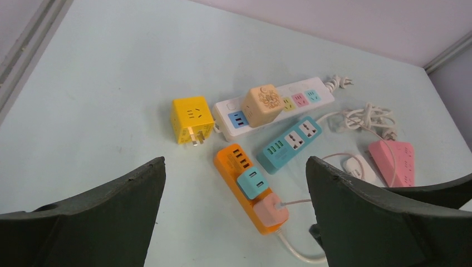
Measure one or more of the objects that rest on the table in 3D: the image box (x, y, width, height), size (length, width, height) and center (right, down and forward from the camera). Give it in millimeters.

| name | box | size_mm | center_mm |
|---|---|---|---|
| yellow plug adapter | [170, 96, 44, 50] | [72, 62, 59] | [-82, -15, 425] |
| yellow plug adapter | [241, 84, 44, 44] | [60, 57, 90] | [42, -37, 463] |

